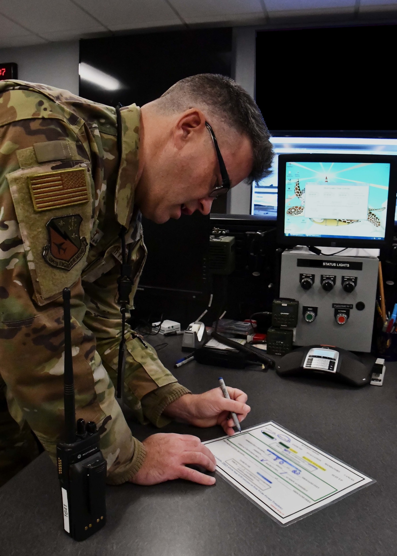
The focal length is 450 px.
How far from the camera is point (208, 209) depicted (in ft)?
3.46

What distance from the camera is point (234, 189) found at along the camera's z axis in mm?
4246

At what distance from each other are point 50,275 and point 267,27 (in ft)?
13.4

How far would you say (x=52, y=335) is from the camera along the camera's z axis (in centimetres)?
69

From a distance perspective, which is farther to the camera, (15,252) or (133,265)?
(133,265)

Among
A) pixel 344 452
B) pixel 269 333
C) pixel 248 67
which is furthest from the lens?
pixel 248 67

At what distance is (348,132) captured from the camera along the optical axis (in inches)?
153

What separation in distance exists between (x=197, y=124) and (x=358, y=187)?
0.73 m

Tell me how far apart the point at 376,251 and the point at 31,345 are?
4.02 ft

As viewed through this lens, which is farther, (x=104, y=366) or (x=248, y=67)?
(x=248, y=67)

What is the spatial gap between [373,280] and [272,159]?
59 centimetres

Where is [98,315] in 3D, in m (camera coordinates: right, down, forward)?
(-0.25, 0.09, 1.09)

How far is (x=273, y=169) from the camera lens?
1112 millimetres

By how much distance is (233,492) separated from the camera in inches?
30.3

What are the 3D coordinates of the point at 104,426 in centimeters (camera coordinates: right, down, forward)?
(-16, 25, 76)

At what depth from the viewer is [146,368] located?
1084 mm

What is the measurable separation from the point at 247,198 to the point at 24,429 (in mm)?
3459

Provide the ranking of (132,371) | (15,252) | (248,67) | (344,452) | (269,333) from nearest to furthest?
1. (15,252)
2. (344,452)
3. (132,371)
4. (269,333)
5. (248,67)

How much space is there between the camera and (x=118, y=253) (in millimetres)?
1015

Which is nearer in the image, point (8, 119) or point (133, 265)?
point (8, 119)

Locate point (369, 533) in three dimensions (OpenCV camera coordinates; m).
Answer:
(0.26, 0.39, 0.68)

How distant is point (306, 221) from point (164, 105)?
0.72 metres

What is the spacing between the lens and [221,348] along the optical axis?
144 centimetres
